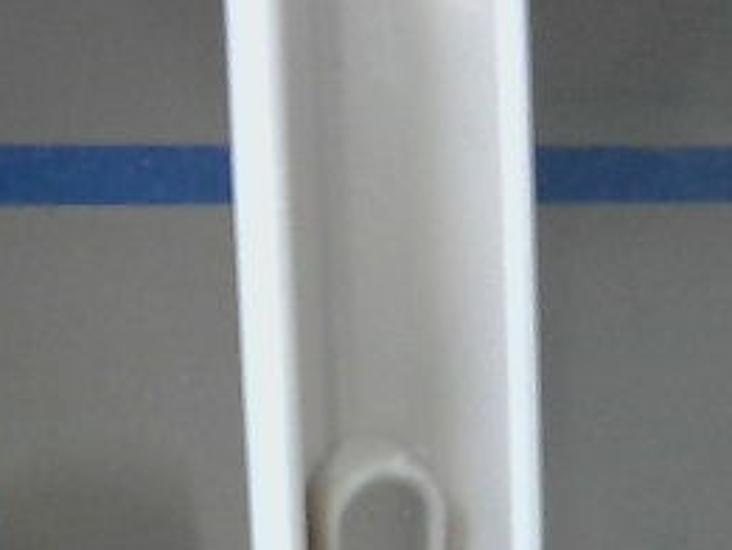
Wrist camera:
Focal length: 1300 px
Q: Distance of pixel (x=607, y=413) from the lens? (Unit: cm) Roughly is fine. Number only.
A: 23
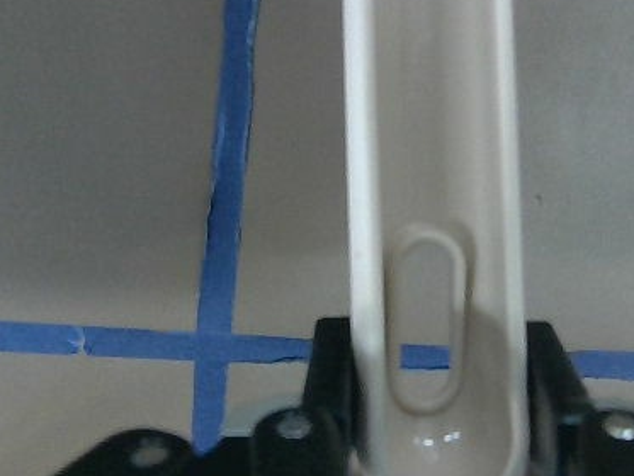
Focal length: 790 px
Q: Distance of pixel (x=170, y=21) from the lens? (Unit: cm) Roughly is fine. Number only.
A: 22
